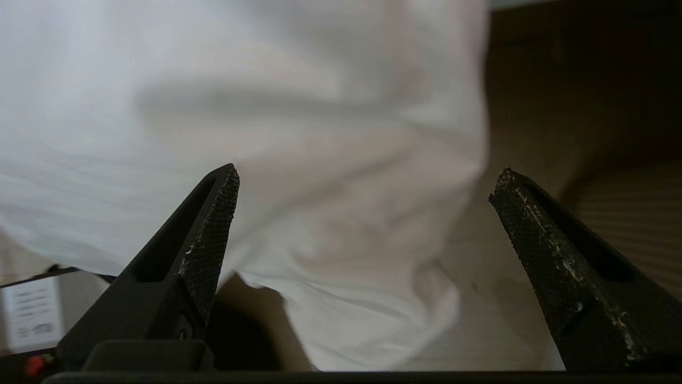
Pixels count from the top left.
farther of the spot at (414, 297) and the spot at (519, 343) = spot at (519, 343)
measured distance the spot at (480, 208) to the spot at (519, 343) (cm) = 26
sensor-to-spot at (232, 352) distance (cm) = 58
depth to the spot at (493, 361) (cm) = 66
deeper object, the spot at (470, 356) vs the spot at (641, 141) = spot at (470, 356)
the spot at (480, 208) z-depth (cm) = 63
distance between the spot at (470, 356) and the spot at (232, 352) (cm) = 45
